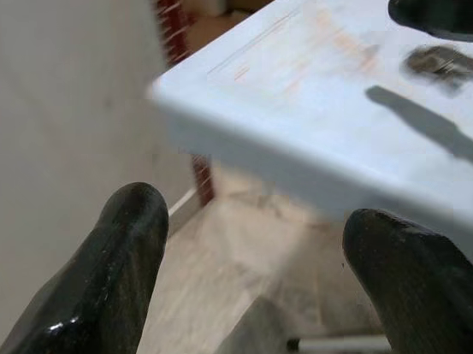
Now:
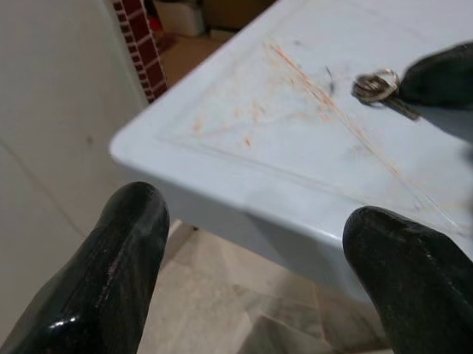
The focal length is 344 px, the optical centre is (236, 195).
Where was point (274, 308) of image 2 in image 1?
[273, 290]
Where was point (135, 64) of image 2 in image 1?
[163, 30]
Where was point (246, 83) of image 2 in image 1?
[289, 40]
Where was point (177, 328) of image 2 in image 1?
[177, 298]
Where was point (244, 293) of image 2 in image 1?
[246, 271]
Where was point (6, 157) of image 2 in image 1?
[30, 109]
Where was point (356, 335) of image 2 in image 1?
[352, 321]
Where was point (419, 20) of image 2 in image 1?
hidden
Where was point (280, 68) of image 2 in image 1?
[323, 30]
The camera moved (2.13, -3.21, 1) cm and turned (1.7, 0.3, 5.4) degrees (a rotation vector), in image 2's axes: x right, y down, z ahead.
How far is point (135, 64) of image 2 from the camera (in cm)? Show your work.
In image 1: (163, 30)
Lens distortion: small
Corrected for the turn = (163, 30) rotated by (-1.7, -0.3, -5.4) degrees = (148, 50)
Parallax in y = 50 - 64 = -14 px
Pixels from centre = 50 - 195 = -145 px
Depth = (focal length * move down - pixels from centre * move ahead) / parallax = (344 * (-3.21) - (-145) * 1) / (-14) = (-1104.24 - (-145)) / (-14) = -959.24 / (-14) = 68.5 cm
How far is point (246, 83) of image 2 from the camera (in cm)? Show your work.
In image 1: (289, 40)
Lens distortion: small
Corrected for the turn = (289, 40) rotated by (-1.7, -0.3, -5.4) degrees = (272, 48)
Parallax in y = 48 - 83 = -35 px
Pixels from centre = 48 - 195 = -147 px
Depth = (focal length * move down - pixels from centre * move ahead) / parallax = (344 * (-3.21) - (-147) * 1) / (-35) = (-1104.24 - (-147)) / (-35) = -957.24 / (-35) = 27.3 cm
